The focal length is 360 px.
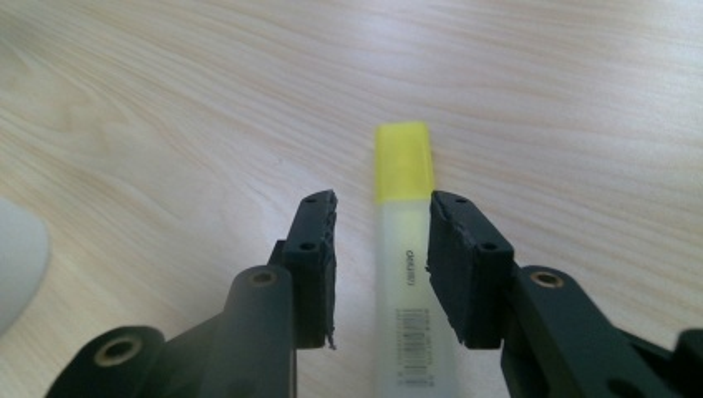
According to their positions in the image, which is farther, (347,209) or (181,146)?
(181,146)

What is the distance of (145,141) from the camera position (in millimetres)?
200

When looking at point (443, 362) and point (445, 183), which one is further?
point (445, 183)

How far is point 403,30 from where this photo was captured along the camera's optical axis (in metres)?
0.220

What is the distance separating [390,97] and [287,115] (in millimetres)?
56

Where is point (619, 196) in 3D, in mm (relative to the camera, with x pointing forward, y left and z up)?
(145, -109, 1)

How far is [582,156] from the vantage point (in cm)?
15.7

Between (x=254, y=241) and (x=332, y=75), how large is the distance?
107 mm

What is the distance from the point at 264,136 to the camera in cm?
18.9

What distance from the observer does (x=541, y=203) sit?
0.148 m

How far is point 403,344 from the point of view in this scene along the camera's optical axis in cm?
11.3

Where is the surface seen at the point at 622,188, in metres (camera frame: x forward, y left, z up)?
(0.147, -0.111, 0.004)

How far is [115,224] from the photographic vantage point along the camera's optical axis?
0.173 metres

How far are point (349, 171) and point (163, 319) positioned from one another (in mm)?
100

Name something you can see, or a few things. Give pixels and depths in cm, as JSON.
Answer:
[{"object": "highlighter", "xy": [405, 241], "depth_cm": 13.0}]

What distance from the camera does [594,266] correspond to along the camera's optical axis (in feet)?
0.432

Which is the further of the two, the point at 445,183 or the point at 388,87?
the point at 388,87
